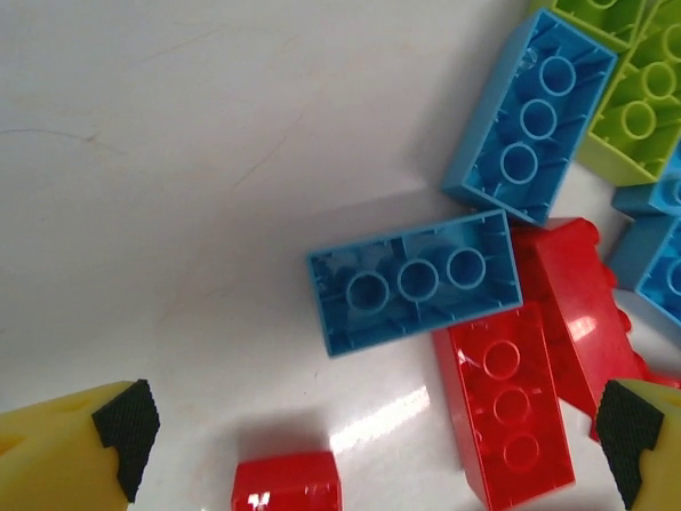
Prompt: A guess about which side of the small red brick at column 286, row 482 the upside-down blue brick at column 414, row 282 is on turned out correct. Which side was guessed, right or left?
Response: right

Prompt: In a frame centered on the long red brick at column 509, row 420 with image x pointing right, is the x coordinate of the small red brick at column 286, row 482 positive or negative?
Response: negative

